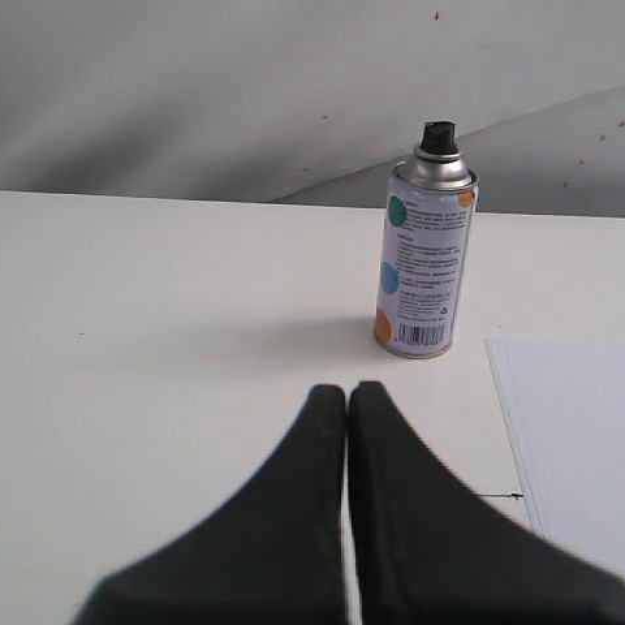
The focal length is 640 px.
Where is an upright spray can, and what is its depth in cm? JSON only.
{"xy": [426, 254], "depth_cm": 38.5}
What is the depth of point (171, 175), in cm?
76.9
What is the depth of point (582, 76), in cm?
71.4
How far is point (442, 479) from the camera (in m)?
0.084
